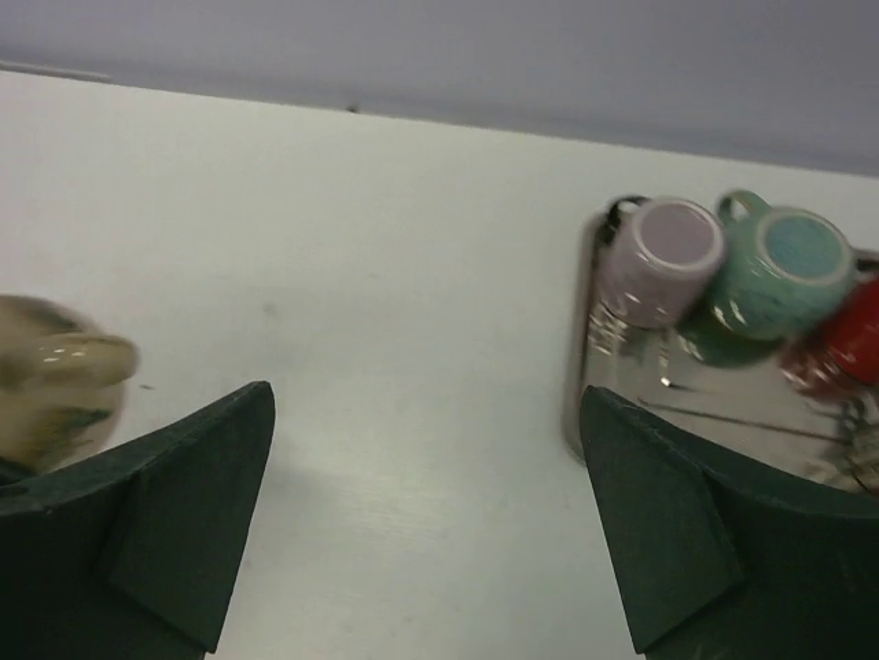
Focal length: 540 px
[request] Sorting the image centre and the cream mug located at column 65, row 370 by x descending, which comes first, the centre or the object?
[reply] the centre
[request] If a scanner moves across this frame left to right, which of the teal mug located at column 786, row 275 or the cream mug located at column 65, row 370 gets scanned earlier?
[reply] the cream mug
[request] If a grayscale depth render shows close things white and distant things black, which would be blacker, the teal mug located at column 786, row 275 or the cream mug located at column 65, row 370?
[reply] the teal mug
